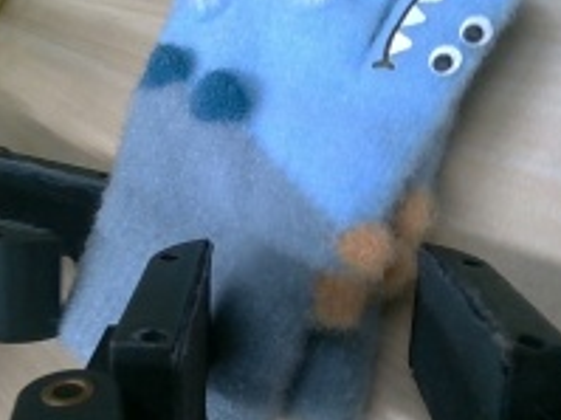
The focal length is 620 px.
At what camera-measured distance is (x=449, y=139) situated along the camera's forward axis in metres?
0.124

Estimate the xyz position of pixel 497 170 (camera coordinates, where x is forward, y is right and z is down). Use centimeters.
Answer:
(11.7, 4.0, -0.7)

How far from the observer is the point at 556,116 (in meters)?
0.114

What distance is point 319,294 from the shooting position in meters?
0.109

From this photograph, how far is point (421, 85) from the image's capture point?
117mm

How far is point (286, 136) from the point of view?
4.81 inches

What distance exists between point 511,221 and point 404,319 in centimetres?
2.7

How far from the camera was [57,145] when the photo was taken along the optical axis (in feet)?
0.653

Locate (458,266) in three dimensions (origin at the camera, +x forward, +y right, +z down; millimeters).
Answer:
(86, 25, 8)

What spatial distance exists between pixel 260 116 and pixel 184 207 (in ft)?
0.079

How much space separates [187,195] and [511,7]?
72 mm

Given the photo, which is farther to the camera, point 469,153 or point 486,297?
point 469,153

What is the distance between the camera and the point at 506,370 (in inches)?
2.65

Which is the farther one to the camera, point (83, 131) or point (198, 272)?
point (83, 131)

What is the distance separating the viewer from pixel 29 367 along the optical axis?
174 mm

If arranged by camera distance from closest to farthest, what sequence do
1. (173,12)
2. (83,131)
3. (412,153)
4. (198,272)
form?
(198,272) → (412,153) → (173,12) → (83,131)

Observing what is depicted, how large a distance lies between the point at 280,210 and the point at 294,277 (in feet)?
0.046

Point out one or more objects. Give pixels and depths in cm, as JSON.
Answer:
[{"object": "glove", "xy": [319, 88], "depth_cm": 12.4}]
